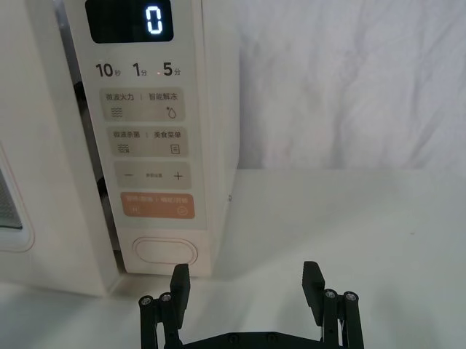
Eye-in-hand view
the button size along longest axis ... 5.6 cm
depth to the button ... 24.3 cm
